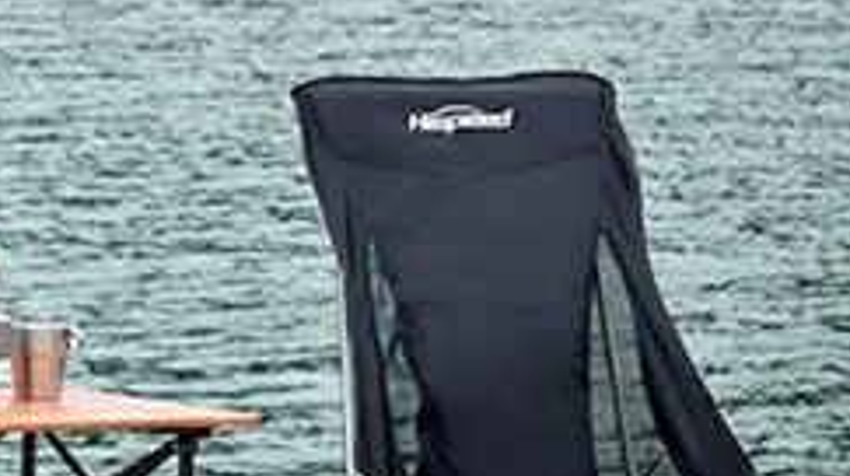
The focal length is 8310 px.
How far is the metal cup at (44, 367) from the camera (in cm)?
1082.7
